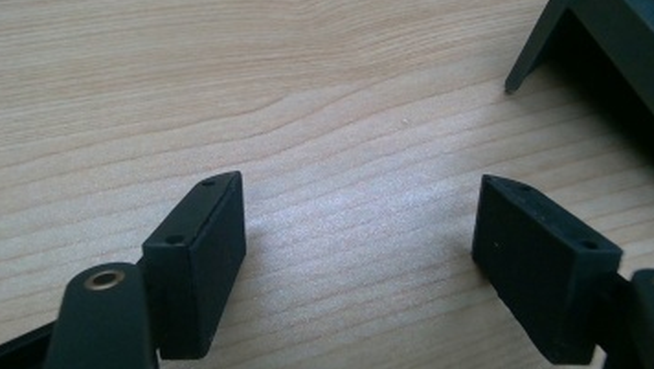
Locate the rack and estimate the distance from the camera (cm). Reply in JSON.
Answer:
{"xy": [649, 43], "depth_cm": 9.9}

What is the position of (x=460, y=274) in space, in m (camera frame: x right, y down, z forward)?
(0.036, 0.024, 0.108)

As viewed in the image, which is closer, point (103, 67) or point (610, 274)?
point (610, 274)

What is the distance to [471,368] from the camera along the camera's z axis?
0.098m

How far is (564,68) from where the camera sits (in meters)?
0.144

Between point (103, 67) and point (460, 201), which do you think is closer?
point (460, 201)

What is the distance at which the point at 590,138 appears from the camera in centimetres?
13.0

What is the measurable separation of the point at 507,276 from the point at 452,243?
31mm

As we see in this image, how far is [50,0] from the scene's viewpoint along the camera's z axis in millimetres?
156

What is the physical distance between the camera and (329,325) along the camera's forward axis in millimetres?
101

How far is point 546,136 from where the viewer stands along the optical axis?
130mm

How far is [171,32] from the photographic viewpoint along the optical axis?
148mm

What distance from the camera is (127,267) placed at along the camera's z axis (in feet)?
0.220

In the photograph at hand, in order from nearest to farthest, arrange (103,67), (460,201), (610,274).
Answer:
(610,274) → (460,201) → (103,67)

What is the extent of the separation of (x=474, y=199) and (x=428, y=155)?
19 mm

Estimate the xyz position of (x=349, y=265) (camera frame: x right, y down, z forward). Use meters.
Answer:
(0.006, 0.022, 0.108)

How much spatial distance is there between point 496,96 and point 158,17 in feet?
0.424

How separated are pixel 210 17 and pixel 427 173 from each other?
102 millimetres
